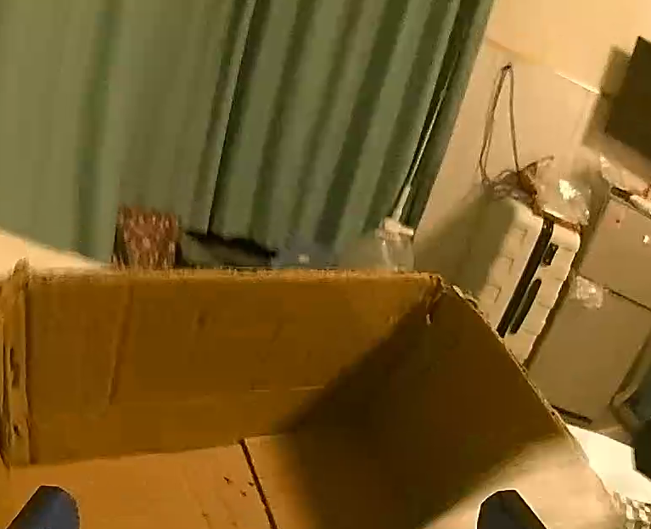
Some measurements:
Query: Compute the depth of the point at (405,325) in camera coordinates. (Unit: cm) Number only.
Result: 30.0
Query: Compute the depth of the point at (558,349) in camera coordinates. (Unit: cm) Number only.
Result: 166.0
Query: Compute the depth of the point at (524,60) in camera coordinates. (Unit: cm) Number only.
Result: 176.0
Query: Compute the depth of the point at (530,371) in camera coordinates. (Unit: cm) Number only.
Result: 170.9
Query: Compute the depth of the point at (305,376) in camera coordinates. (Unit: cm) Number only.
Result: 29.1
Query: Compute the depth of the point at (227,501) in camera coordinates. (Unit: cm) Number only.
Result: 27.4
